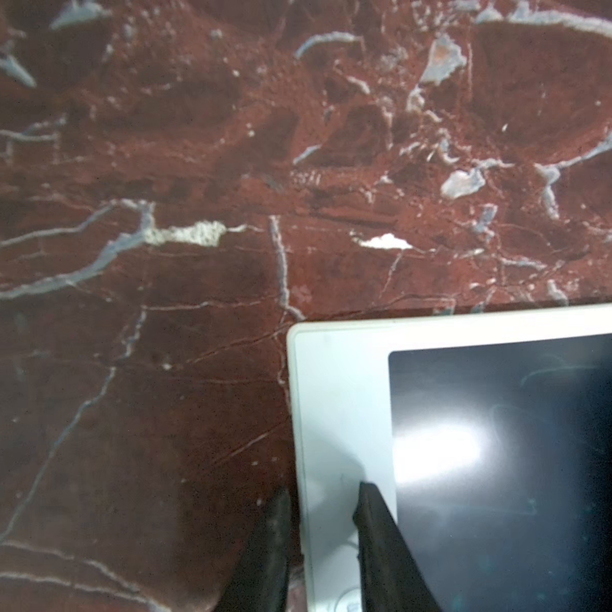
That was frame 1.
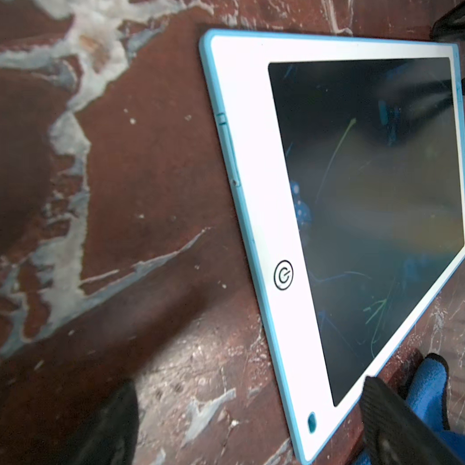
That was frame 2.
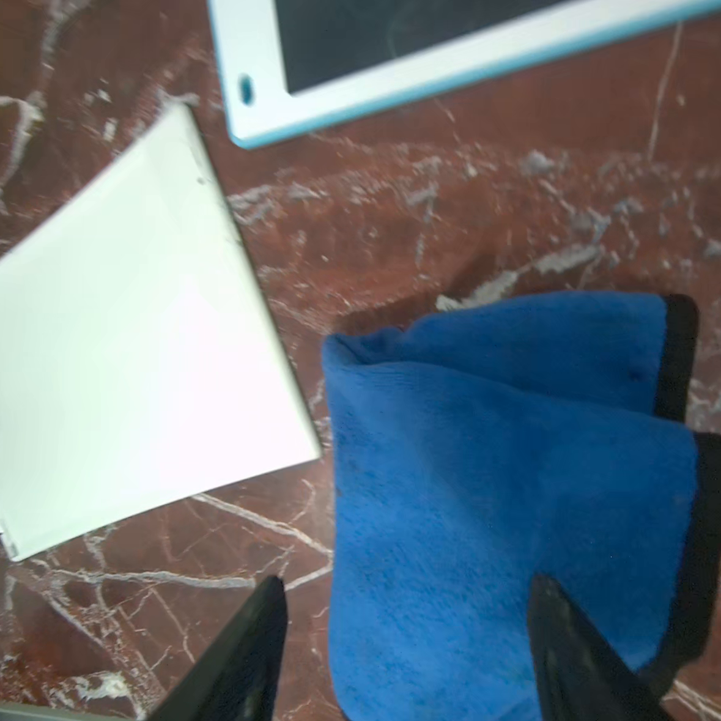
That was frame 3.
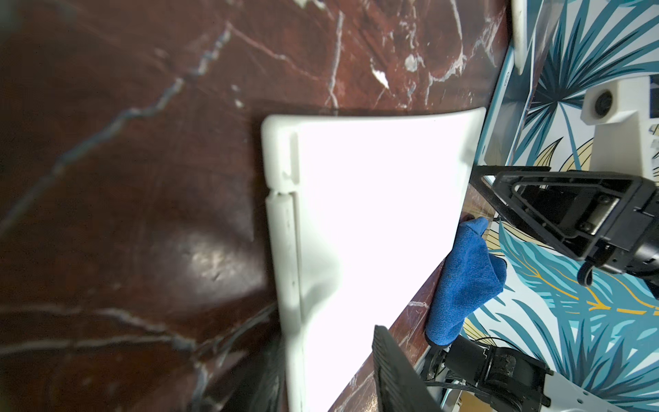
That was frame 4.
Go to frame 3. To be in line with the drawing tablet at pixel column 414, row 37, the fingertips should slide 0.2 cm right.
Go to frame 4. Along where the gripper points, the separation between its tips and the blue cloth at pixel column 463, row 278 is 16.2 cm.
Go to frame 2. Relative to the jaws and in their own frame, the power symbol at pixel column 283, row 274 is 1.5 cm right, 0.6 cm up and 5.0 cm forward.
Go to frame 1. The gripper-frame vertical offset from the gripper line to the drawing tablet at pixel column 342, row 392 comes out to 2.5 cm up.
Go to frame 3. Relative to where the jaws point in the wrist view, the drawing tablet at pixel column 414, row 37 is 11.8 cm up.
